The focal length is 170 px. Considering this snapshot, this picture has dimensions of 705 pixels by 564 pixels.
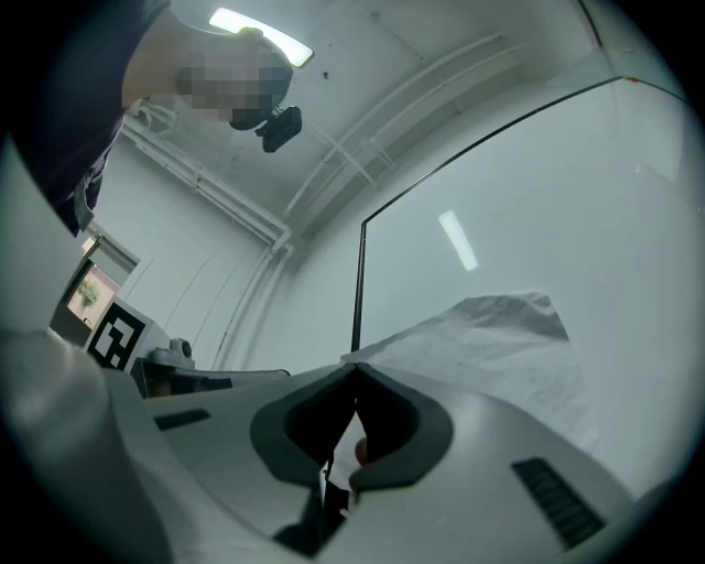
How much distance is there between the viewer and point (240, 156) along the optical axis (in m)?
1.748

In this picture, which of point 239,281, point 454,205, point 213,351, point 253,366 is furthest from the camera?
point 239,281

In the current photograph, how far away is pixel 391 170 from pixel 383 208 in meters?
1.585

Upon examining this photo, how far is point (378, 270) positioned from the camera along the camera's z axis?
348 millimetres

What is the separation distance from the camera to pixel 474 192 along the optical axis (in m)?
0.250

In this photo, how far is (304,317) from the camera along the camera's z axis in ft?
4.218

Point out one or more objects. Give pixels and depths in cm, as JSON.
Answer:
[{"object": "sheet", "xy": [485, 342], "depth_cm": 12.7}]

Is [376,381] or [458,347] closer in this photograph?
[376,381]

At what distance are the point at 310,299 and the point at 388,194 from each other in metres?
1.139

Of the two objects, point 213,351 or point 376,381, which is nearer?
point 376,381

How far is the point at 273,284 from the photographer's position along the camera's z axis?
1870mm

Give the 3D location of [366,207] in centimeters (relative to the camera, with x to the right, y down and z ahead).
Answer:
(10.3, -73.7, 157.1)

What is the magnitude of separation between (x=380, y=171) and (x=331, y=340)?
2053 mm

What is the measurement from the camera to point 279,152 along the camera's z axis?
177.6cm

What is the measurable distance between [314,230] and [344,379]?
2835 millimetres

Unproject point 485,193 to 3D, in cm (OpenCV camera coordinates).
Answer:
(22.7, -15.6, 22.9)

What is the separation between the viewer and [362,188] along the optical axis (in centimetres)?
208.2

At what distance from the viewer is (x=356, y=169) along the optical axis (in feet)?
5.813
